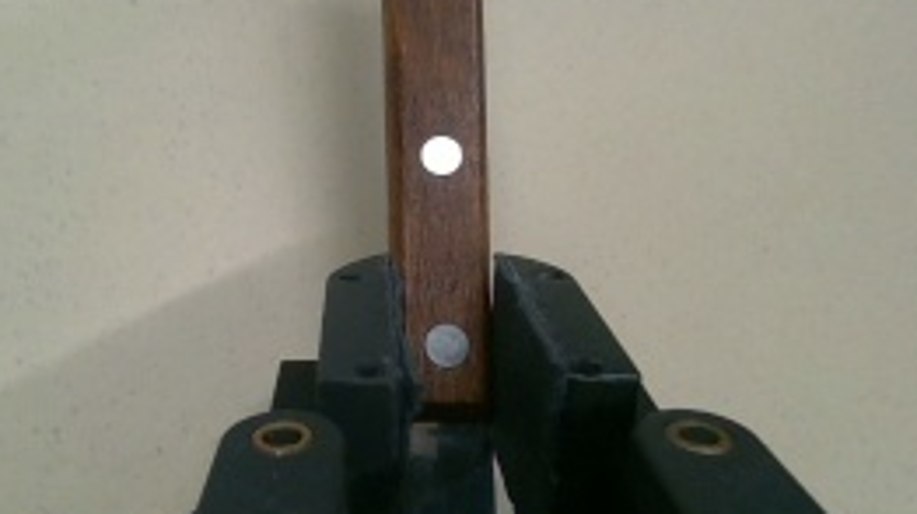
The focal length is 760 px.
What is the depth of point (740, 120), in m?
0.173
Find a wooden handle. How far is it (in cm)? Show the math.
Location: (421, 57)
Edges: (390, 156), (485, 153)
Apparent size = sqrt((485 - 390)^2 + (156 - 153)^2) = 95 px
Physical size ≈ 1.2 cm
Distance = focal length * physical size / apparent size = 760 * 1.2 / 95 = 9.6 cm
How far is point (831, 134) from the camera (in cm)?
18.1
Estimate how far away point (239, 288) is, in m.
0.120
